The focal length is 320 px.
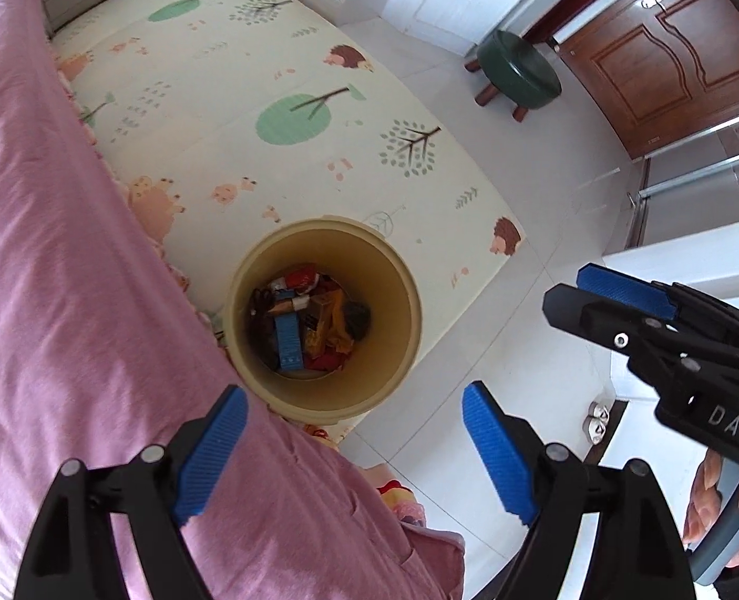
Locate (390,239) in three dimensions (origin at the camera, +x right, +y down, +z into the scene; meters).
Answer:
(0.052, -0.145, 0.768)

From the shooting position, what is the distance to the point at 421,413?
30.07 inches

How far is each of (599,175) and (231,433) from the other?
1.806m

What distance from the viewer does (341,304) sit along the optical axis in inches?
24.34

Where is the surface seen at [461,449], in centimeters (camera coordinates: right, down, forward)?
(25.6, 40.9, 79.5)

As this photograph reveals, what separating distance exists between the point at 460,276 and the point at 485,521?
789 millimetres

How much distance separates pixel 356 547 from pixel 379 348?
0.380 meters

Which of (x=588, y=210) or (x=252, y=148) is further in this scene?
(x=588, y=210)

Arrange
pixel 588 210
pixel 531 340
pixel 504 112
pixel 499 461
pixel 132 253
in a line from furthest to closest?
pixel 588 210, pixel 504 112, pixel 531 340, pixel 132 253, pixel 499 461

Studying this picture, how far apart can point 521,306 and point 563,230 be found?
0.407 metres

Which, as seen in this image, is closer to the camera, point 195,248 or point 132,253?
point 132,253

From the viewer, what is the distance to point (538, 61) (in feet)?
2.658

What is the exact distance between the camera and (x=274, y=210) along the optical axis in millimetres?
680

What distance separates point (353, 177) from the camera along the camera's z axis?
754mm

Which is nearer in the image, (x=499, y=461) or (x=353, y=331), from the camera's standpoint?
(x=499, y=461)

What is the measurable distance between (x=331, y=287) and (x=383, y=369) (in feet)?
0.776

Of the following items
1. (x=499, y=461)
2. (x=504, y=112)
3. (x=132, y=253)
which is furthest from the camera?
(x=504, y=112)

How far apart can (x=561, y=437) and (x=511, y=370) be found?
409mm

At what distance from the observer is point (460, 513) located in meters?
0.782

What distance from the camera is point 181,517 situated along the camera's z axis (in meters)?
0.055

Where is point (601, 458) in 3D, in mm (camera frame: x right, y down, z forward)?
(932, 625, 921)

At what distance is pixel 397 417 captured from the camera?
742 mm

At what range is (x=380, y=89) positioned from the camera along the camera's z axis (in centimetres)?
81.8
